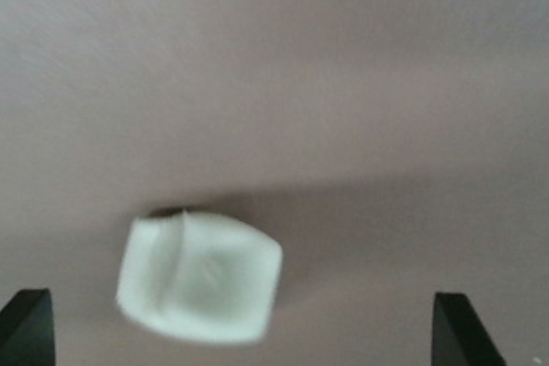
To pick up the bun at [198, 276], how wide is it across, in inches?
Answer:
2.2
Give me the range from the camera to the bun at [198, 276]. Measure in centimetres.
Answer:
23.9
